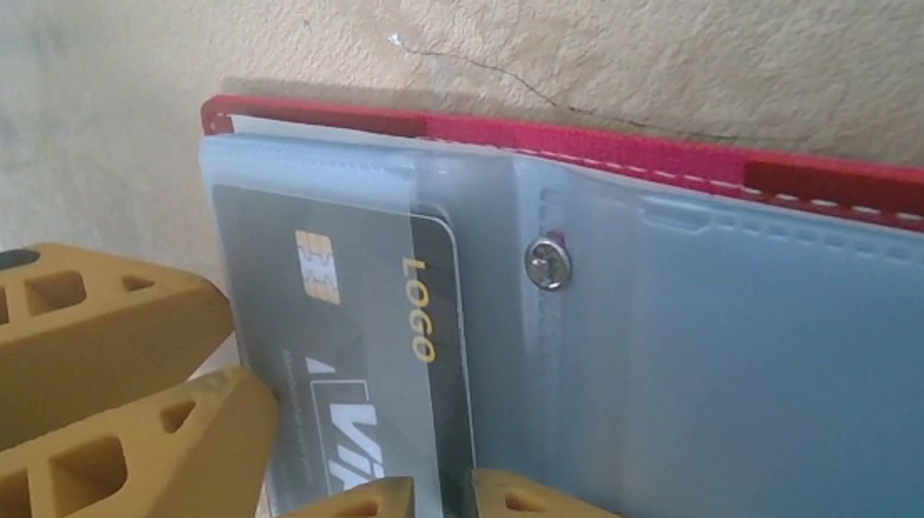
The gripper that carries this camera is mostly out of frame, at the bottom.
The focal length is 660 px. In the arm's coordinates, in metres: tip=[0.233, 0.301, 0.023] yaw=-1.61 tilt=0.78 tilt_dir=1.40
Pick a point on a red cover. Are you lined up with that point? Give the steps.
Red cover: at (913, 199)
Going straight down, the gripper lands at: (461, 490)
Offset right in the image ≈ 0.044 m
Offset up in the image ≈ 0.052 m
Image right, in the arm's axes = (cos(yaw), sin(yaw)) = (cos(-1.61), sin(-1.61)) = (-0.039, -0.999)
Image up, in the arm's axes = (-sin(yaw), cos(yaw)) = (0.999, -0.039)
Move = offset right * image right + offset up * image up = 0.044 * (-0.039, -0.999) + 0.052 * (0.999, -0.039) = (0.050, -0.046) m
Goal = tip + move = (0.233, 0.301) + (0.050, -0.046) = (0.283, 0.255) m
Length of the move = sqrt(0.050^2 + (-0.046)^2) = 0.068 m
Lined up (within 0.02 m)? 0.068 >= 0.02, so no
